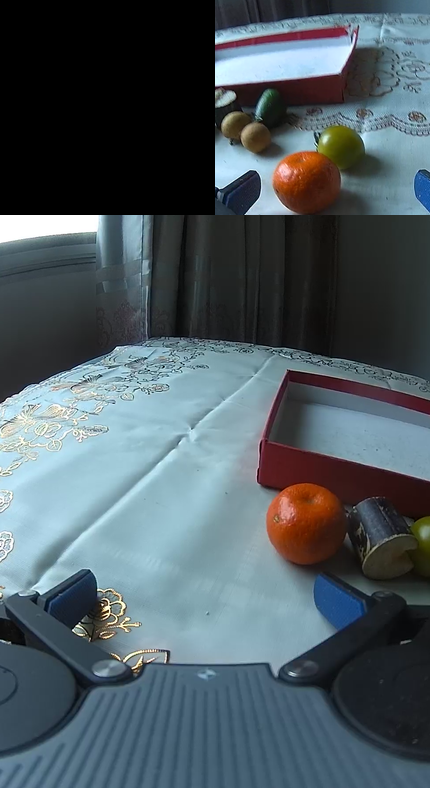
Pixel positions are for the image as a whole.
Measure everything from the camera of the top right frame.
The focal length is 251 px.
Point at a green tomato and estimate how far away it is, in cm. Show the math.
Pixel: (341, 146)
Edges: (323, 130), (359, 160)
Span in pixels = sqrt((359 - 323)^2 + (160 - 130)^2) = 47 px
Actual span: about 3.6 cm
Depth = focal length * actual span / span in pixels = 251 * 3.6 / 47 = 19.2 cm
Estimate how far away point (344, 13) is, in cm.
135.1
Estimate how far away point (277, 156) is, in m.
0.212
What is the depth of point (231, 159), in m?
0.215
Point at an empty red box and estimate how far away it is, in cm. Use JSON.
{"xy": [258, 90], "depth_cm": 26.9}
